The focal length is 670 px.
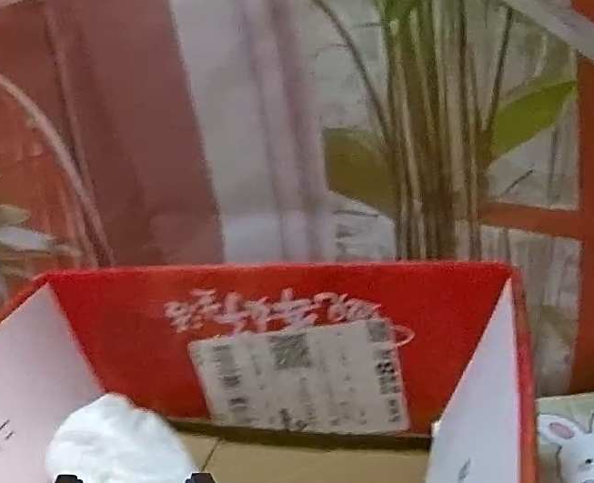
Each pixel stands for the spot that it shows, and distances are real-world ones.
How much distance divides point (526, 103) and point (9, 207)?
0.463 metres

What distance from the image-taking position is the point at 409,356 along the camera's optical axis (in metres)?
0.399

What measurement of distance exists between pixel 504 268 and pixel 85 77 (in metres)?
0.362

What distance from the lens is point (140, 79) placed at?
524mm

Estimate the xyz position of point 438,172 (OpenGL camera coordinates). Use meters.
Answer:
(0.105, 0.052, -0.494)

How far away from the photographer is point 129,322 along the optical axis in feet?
1.458

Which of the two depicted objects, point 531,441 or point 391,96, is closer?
point 531,441

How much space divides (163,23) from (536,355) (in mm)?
382

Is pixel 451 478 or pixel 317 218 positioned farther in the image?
pixel 317 218

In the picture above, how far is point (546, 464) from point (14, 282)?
51.8cm

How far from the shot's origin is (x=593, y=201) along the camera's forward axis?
0.468 m

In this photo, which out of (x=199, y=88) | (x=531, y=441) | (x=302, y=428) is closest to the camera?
(x=531, y=441)

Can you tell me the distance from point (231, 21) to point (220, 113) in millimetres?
73

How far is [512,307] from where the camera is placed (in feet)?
1.110

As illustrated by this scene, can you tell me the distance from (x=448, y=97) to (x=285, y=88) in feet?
0.393

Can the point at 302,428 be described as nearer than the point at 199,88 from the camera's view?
Yes

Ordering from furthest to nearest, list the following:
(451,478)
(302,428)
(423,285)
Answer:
(302,428) → (423,285) → (451,478)

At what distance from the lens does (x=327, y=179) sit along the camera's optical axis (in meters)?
0.521

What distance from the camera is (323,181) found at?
0.523m

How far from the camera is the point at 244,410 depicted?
444 millimetres

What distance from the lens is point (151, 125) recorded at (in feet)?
1.767

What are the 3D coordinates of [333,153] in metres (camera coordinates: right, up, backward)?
(0.029, 0.066, -0.512)

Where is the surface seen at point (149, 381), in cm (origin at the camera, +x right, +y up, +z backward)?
(-10.1, -9.7, -45.8)
